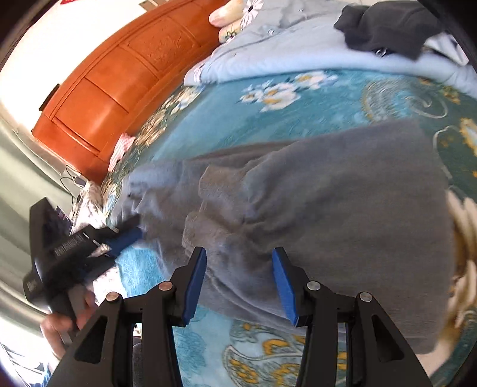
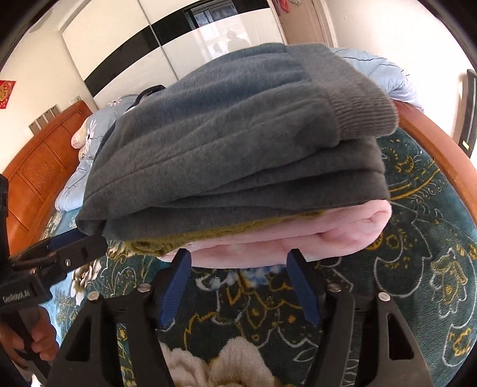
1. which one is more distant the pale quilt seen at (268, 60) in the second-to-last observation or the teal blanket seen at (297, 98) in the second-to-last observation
the pale quilt
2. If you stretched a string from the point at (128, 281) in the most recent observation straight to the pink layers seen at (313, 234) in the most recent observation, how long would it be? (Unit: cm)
27.9 centimeters
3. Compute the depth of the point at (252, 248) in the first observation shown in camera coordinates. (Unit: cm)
15.5 centimeters
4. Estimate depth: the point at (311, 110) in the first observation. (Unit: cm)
22.8 centimeters
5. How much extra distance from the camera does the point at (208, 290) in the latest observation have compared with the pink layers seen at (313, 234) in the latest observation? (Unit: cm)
3.1 centimeters
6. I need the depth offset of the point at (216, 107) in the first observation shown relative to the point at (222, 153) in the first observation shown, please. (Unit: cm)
15.3 centimeters
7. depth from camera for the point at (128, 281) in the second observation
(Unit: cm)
24.0 centimeters
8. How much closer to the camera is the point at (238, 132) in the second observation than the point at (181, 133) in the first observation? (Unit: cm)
36.2 centimeters
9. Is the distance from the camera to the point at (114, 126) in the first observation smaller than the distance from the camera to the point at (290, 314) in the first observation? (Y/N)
N
